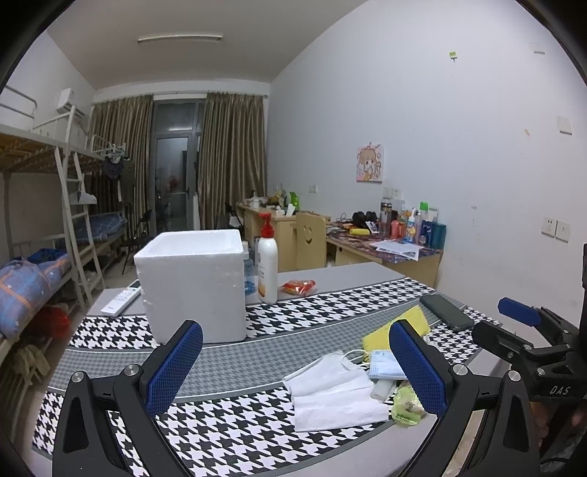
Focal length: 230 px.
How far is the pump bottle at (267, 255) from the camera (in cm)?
49.5
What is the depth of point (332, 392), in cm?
25.5
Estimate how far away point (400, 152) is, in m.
1.327
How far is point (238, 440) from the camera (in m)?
0.180
